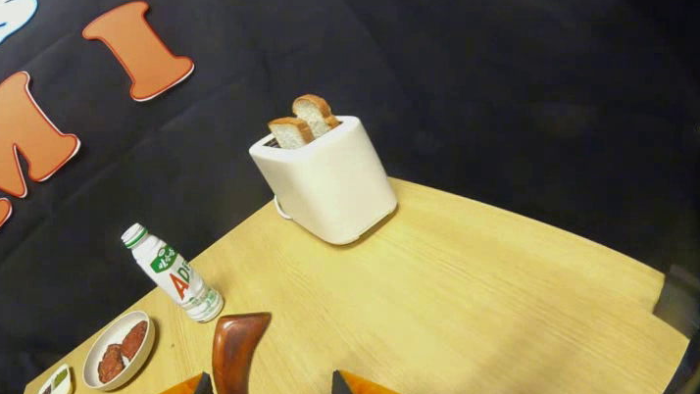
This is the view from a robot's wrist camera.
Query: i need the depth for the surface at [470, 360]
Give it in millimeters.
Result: Depth: 222 millimeters.
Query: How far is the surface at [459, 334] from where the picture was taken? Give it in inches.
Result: Close to 9.8 inches.
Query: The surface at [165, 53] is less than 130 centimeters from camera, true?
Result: Yep
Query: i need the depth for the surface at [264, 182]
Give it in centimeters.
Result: 76.2 centimeters from the camera.
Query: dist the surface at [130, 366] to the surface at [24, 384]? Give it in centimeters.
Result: About 80.6 centimeters apart.
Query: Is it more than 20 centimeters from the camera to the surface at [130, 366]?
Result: Yep
